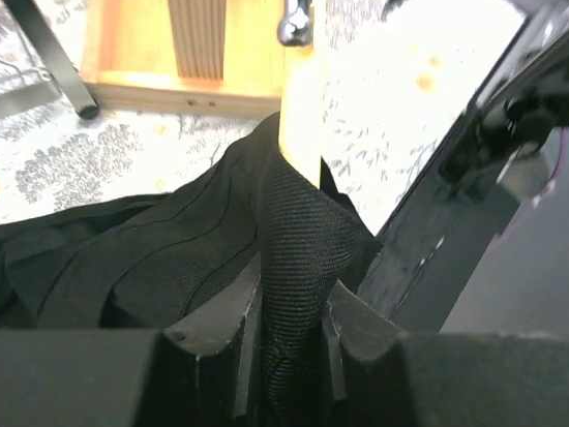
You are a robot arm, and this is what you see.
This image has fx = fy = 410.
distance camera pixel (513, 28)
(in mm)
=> 612 mm
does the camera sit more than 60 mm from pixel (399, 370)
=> nope
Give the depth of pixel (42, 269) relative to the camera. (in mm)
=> 369 mm
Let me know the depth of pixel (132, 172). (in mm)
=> 438 mm
